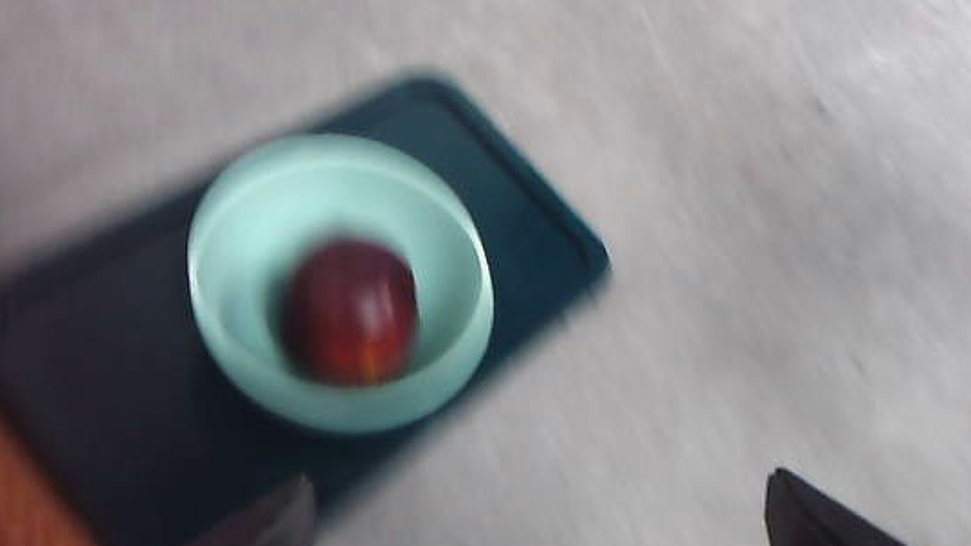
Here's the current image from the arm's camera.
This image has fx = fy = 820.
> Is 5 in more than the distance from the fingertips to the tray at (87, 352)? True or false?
false
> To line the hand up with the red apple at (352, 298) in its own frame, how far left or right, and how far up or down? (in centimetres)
You'd move 8.0 cm left and 4.6 cm down.
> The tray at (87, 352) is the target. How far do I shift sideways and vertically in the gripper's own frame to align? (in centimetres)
It's 19.2 cm left and 7.0 cm down.
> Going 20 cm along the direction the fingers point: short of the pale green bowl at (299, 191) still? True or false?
true
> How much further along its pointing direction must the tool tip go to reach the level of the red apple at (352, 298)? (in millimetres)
Approx. 210 mm.
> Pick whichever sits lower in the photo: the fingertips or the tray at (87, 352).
The fingertips are lower in the photo.
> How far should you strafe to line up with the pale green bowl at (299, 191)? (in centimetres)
Close to 11.1 cm left.
